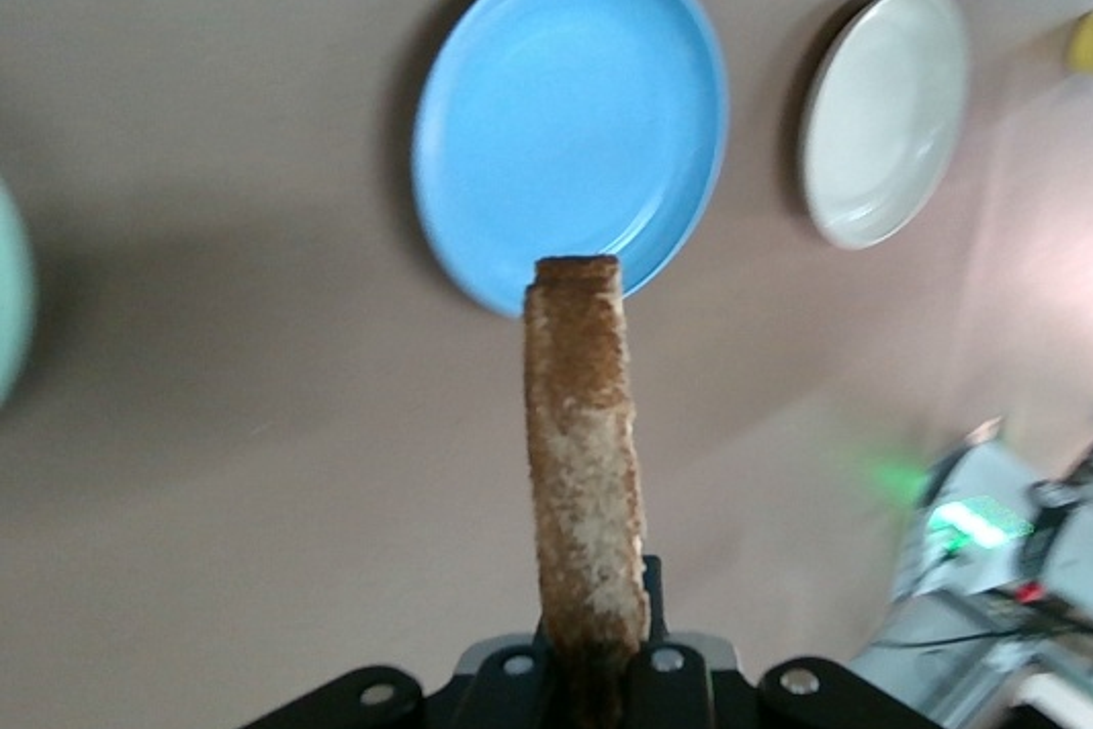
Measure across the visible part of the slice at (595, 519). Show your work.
True size ~ 1.7 cm
Edge pixels: (535, 525), (641, 516)
Size in pixels = sqrt((641 - 535)**2 + (525 - 516)**2) = 106 px
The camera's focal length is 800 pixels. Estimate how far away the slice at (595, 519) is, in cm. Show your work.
Depth = focal length * true size / size in pixels = 800 * 1.7 / 106 = 12.8 cm
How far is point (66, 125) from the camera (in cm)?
29.2
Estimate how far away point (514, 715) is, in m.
0.103
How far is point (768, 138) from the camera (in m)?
0.560
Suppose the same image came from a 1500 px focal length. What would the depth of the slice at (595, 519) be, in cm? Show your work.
Depth = focal length * true size / size in pixels = 1500 * 1.7 / 106 = 24.1 cm
